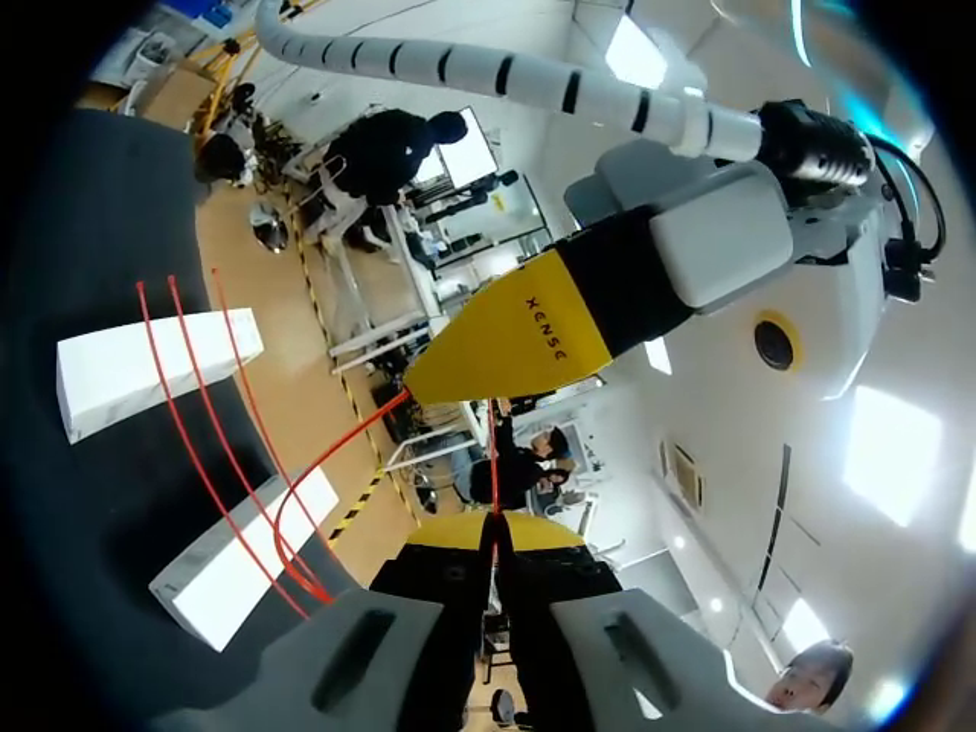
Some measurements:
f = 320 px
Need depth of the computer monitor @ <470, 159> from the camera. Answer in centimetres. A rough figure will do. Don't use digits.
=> one hundred ninety centimetres
